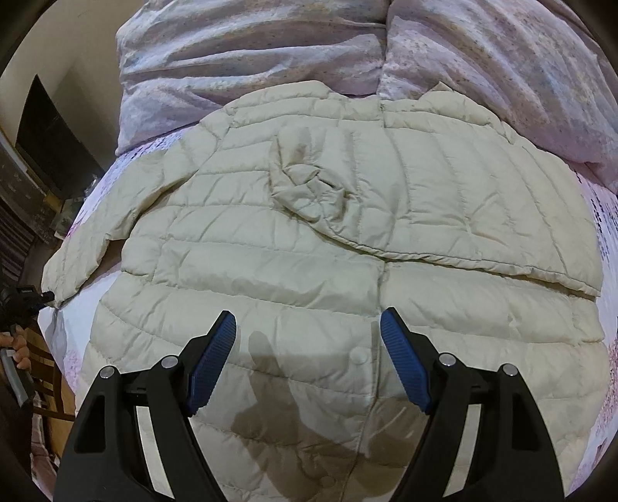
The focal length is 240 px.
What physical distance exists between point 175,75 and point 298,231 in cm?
41.4

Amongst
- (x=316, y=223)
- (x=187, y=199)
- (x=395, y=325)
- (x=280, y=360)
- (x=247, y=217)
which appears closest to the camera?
(x=395, y=325)

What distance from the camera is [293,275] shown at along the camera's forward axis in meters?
0.153

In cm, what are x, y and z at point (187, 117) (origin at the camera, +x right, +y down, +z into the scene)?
(-22.9, -25.4, 35.7)

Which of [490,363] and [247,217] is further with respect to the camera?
[247,217]

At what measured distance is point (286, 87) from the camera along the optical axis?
27.9cm

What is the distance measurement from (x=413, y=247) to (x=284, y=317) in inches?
3.98

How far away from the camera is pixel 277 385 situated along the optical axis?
121mm

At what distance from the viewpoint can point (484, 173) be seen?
0.560 ft

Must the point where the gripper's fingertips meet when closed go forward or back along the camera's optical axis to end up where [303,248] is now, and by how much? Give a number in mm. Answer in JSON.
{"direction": "forward", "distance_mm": 40}

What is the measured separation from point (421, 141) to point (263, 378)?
0.828 ft

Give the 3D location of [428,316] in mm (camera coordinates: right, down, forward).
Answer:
(74, 40, 129)

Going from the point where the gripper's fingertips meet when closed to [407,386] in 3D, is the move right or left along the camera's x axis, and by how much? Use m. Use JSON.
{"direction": "right", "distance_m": 0.037}

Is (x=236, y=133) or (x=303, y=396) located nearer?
(x=303, y=396)

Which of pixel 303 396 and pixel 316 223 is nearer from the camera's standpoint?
pixel 303 396

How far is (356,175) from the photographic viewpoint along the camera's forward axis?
183mm

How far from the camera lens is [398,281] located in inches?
5.68

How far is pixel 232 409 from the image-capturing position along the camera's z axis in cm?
11.6

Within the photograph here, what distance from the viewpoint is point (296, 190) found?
0.177 m

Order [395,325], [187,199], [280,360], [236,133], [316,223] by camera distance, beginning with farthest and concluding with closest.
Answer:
1. [236,133]
2. [187,199]
3. [316,223]
4. [280,360]
5. [395,325]

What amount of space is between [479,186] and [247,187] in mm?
215

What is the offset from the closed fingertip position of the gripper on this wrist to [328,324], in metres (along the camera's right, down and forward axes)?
(0.011, 0.006, 0.005)

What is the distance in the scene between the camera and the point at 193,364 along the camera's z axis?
72mm

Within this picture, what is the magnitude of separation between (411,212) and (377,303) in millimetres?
76

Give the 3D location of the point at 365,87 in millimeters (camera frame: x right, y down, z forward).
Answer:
(91, -260, 306)

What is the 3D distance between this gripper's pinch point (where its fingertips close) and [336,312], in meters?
0.018

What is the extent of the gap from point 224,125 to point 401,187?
25.2 cm
